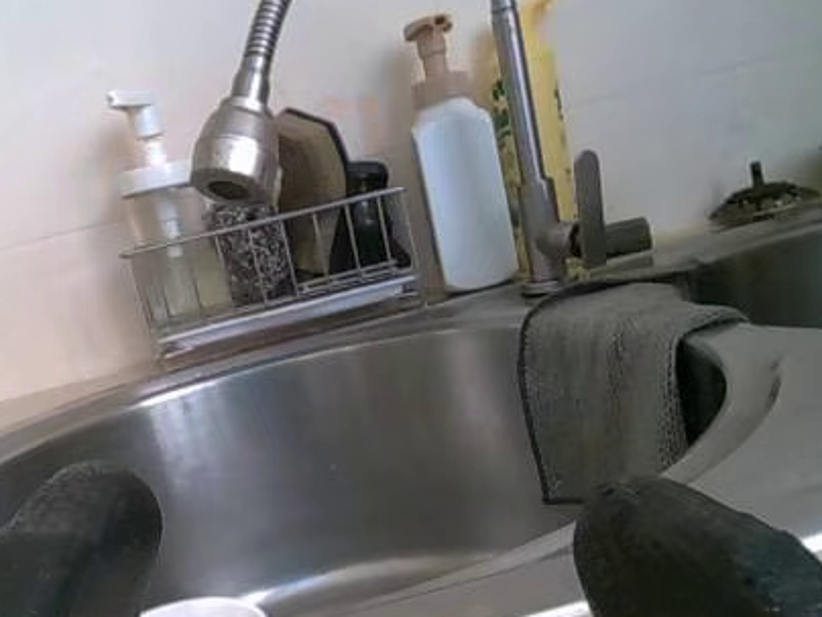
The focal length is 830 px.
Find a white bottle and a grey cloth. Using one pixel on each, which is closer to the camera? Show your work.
White bottle: at (456, 145), depth ≈ 56.8 cm
Grey cloth: at (601, 394), depth ≈ 41.5 cm
Depths: 41.5 < 56.8
Answer: grey cloth
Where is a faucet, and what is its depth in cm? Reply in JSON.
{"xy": [235, 159], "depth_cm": 37.3}
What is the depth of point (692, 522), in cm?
8.1
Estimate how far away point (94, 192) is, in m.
0.605
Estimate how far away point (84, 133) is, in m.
0.594
